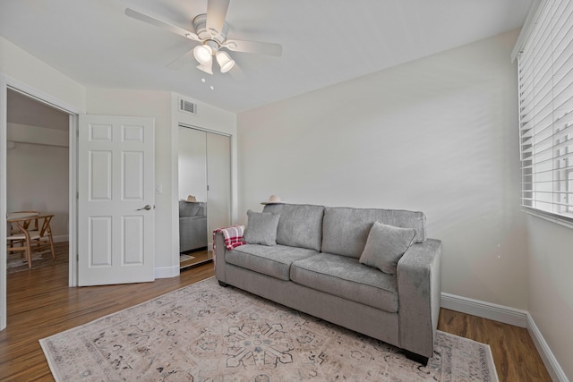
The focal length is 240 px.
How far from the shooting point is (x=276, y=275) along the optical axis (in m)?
2.31

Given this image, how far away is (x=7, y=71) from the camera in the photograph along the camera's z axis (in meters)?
2.11

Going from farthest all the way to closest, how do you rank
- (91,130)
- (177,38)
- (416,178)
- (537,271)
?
1. (91,130)
2. (416,178)
3. (177,38)
4. (537,271)

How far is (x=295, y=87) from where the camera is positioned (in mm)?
3199

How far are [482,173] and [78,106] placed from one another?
4478 millimetres

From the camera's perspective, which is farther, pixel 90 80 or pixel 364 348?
pixel 90 80

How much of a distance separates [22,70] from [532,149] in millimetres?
4388

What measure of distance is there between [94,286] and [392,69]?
4328 mm

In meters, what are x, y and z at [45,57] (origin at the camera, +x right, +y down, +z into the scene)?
(-2.39, -1.32, 2.40)

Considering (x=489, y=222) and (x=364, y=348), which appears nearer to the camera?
(x=364, y=348)

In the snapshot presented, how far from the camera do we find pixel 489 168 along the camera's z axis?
2.15 metres

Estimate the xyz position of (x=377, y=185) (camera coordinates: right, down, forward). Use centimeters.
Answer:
(105, -6, 279)

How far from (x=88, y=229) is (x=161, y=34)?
8.03 ft

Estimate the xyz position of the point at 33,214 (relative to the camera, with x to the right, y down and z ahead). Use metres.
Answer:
(-4.45, 0.41, 4.27)

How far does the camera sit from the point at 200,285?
9.62ft

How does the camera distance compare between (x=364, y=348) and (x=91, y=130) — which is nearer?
(x=364, y=348)

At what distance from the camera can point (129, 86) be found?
10.2 ft

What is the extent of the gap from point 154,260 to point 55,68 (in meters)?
2.43

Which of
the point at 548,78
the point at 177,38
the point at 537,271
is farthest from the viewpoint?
the point at 177,38

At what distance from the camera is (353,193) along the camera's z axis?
9.75 feet

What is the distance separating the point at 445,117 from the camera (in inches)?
92.9

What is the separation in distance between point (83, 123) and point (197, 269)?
2.39m

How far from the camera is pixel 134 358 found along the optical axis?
1.68 m
